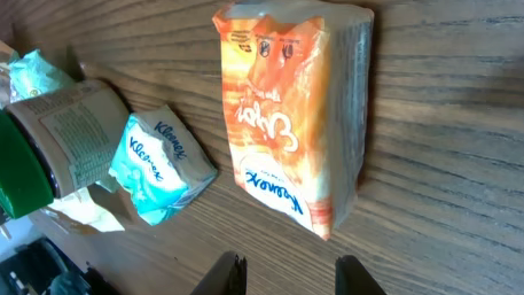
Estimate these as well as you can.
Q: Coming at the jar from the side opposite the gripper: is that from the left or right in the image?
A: Left
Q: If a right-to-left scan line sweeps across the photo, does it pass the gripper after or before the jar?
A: Before
